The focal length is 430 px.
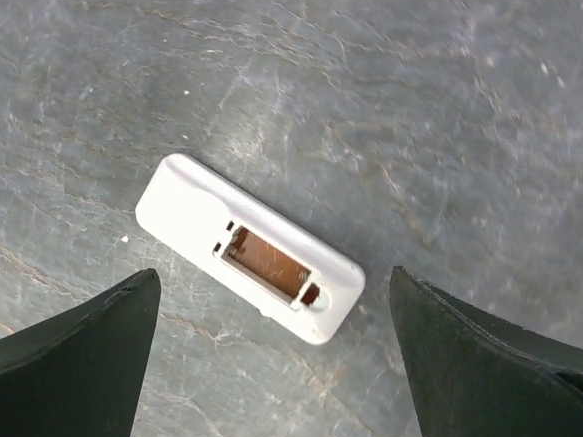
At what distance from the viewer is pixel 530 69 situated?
222mm

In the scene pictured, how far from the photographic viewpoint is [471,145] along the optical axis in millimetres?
228

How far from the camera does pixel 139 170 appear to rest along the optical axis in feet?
0.858

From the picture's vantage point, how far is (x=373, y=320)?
24.0 centimetres

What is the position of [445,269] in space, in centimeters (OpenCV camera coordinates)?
(8.2, 2.7, 23.3)

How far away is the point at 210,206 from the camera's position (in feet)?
0.765

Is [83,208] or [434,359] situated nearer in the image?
[434,359]

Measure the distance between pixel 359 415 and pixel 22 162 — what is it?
0.863ft

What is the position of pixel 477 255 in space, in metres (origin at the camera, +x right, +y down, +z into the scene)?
(0.098, 0.020, 0.230)

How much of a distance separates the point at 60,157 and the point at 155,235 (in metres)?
0.089

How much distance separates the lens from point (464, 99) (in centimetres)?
22.8

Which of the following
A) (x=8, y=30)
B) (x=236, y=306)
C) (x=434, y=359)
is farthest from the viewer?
(x=8, y=30)

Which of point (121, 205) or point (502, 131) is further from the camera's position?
point (121, 205)

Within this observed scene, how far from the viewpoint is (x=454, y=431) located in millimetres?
96

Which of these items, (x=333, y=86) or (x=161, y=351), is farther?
(x=161, y=351)

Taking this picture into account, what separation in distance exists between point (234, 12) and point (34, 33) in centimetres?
13.4

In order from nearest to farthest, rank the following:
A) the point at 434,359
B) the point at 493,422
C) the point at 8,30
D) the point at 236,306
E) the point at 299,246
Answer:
the point at 493,422 → the point at 434,359 → the point at 299,246 → the point at 236,306 → the point at 8,30

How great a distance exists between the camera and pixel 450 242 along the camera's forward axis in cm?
23.2

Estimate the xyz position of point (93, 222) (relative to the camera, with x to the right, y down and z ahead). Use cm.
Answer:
(-12.5, 0.3, 26.8)

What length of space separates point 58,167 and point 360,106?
19.2cm

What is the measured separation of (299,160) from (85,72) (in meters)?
0.147

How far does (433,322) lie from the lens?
108mm

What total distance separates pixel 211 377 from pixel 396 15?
231 millimetres
